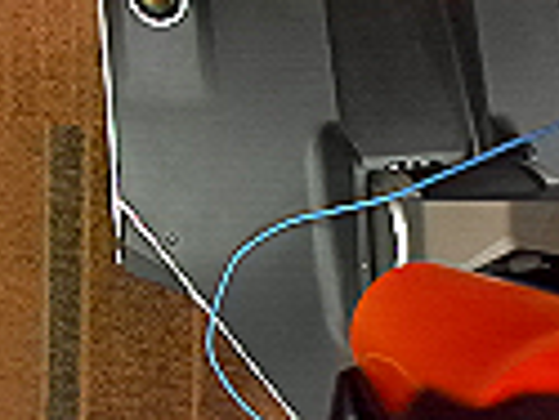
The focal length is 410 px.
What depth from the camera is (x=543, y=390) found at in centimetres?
8.3

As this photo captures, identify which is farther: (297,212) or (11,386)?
(11,386)

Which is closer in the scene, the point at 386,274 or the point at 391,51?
the point at 386,274

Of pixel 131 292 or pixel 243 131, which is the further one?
pixel 131 292

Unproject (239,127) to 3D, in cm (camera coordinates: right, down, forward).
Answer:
(-4.0, -8.2, 40.5)

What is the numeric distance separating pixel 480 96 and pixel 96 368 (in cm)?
70.4

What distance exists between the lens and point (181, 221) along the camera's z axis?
38.7cm

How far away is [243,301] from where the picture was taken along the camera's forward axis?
399 millimetres

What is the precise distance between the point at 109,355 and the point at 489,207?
641mm

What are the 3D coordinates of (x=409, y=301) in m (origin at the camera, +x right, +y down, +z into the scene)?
(0.042, 0.030, 0.130)

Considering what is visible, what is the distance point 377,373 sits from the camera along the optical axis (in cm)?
12.4

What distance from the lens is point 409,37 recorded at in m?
0.489

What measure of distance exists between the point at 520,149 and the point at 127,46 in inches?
18.18

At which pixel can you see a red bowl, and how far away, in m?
[503, 328], 0.095 m

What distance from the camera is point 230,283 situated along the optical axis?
0.394 m

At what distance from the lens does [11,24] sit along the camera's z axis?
622 mm

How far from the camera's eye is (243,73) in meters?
0.411

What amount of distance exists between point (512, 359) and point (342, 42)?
17.57 inches
